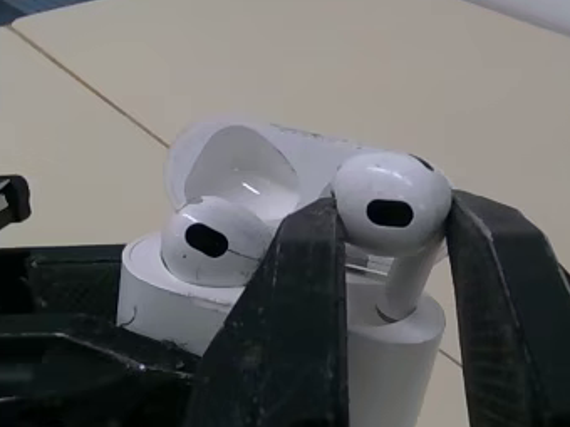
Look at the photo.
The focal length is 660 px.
The case near (379, 380) has a depth from the camera of 4.2 inches.
From the lens, point (378, 287) is about 3.9 inches away.
The case near (379, 380) and point (237, 342) sit about 1.8 inches from each other.
Between point (29, 257) and point (59, 359), the object deeper in the scene is point (29, 257).
The camera depth at point (237, 342) is 2.7 inches.
Between point (383, 174) and point (233, 196), the object deeper in the scene is point (233, 196).
